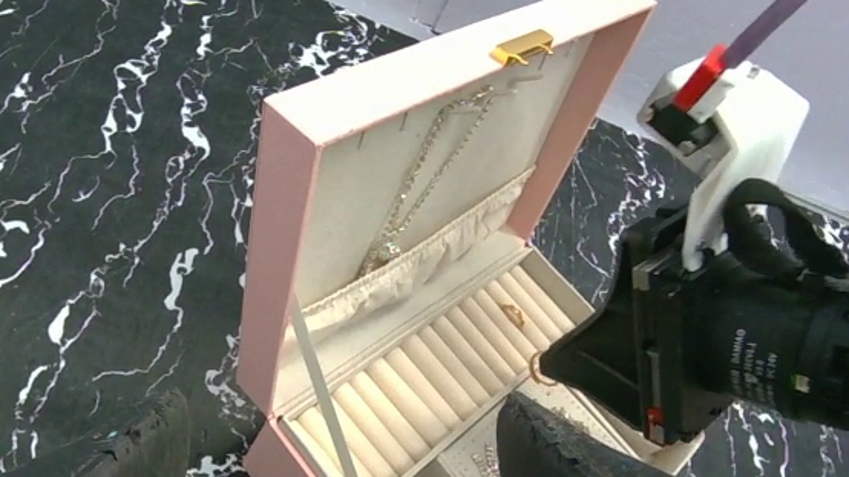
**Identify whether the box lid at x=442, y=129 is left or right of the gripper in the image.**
Right

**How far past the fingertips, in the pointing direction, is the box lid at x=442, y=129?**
0.178 m

